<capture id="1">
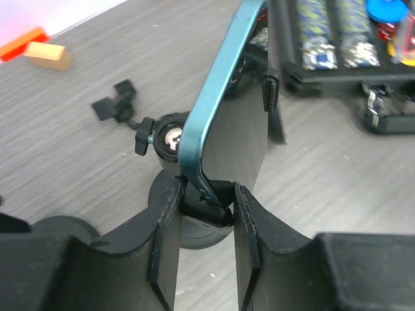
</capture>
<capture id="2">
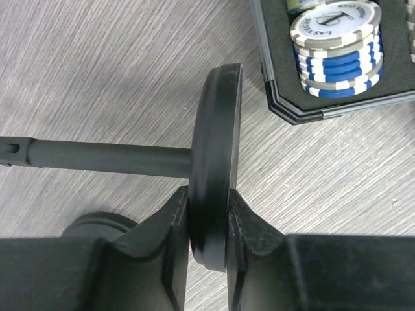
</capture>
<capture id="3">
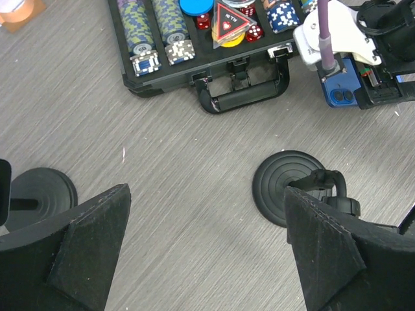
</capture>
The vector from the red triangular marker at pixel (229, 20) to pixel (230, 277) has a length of 36.8 centimeters.
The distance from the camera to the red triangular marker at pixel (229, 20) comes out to 40.4 centimeters.
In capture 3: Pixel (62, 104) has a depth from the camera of 45.8 centimeters.
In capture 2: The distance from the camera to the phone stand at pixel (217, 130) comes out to 11.5 centimeters.
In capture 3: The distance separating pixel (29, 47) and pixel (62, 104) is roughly 12.6 centimeters.
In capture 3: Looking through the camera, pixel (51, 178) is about 42.0 centimeters away.
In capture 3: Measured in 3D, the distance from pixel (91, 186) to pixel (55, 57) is 23.1 centimeters.
